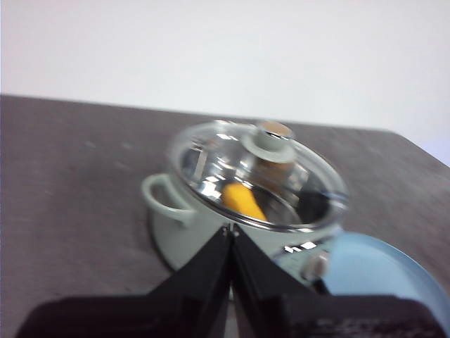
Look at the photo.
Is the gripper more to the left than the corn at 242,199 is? Yep
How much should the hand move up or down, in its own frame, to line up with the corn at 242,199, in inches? 4.5 inches down
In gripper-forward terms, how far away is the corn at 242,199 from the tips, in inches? About 10.5 inches
